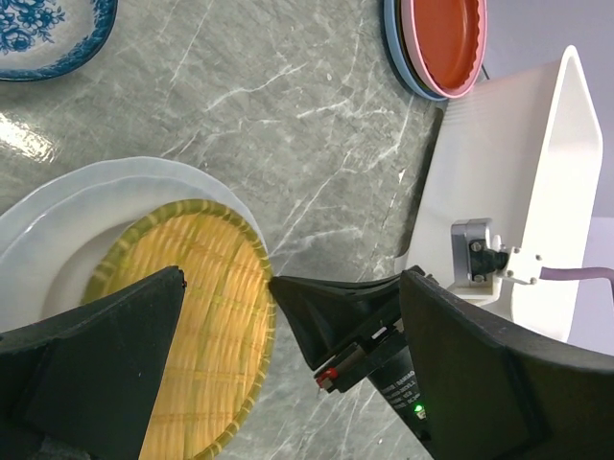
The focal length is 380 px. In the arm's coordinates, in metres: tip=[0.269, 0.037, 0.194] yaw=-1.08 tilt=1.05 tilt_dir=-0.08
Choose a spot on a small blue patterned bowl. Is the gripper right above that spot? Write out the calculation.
Small blue patterned bowl: at (50, 37)
Where the gripper would land: (163, 249)
Offset right in the picture ≈ -0.055 m
Offset up in the picture ≈ 0.127 m
Picture right, in the arm's axes = (cos(yaw), sin(yaw)) = (cos(-1.08), sin(-1.08)) = (0.471, -0.882)
Picture up, in the arm's axes = (-sin(yaw), cos(yaw)) = (0.882, 0.471)
Move = offset right × picture right + offset up × picture up = -0.055 × (0.471, -0.882) + 0.127 × (0.882, 0.471) = (0.086, 0.108) m
Target = tip + move = (0.269, 0.037) + (0.086, 0.108) = (0.355, 0.145) m
Distance to move = √(0.086² + 0.108²) = 0.138 m
Lined up (within 0.02 m)? 0.138 ≥ 0.02, so no
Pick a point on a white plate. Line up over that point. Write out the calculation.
White plate: at (48, 264)
Where the gripper would land: (163, 249)
Offset right in the picture ≈ -0.061 m
Offset up in the picture ≈ -0.007 m
Picture right, in the arm's axes = (cos(yaw), sin(yaw)) = (cos(-1.08), sin(-1.08)) = (0.471, -0.882)
Picture up, in the arm's axes = (-sin(yaw), cos(yaw)) = (0.882, 0.471)
Move = offset right × picture right + offset up × picture up = -0.061 × (0.471, -0.882) + (-0.007) × (0.882, 0.471) = (-0.035, 0.051) m
Target = tip + move = (0.269, 0.037) + (-0.035, 0.051) = (0.234, 0.088) m
Distance to move = √((-0.035)² + 0.051²) = 0.062 m
Already lined up (within 0.02 m)? 0.062 ≥ 0.02, so no
